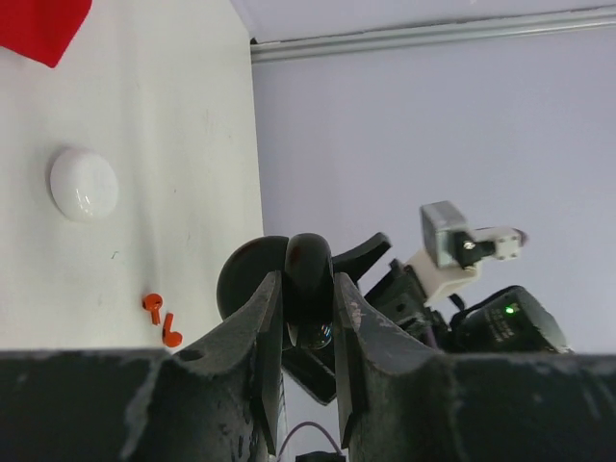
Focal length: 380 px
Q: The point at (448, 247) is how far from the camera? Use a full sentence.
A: The point at (448, 247) is at a depth of 26.1 centimeters.
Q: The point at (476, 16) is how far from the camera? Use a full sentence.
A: The point at (476, 16) is at a depth of 76.0 centimeters.
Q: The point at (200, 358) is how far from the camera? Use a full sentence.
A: The point at (200, 358) is at a depth of 7.1 centimeters.
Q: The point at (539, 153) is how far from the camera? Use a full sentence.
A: The point at (539, 153) is at a depth of 79.1 centimeters.
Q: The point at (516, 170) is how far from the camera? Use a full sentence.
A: The point at (516, 170) is at a depth of 79.7 centimeters.
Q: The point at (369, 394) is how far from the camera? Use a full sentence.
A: The point at (369, 394) is at a depth of 7.1 centimeters.
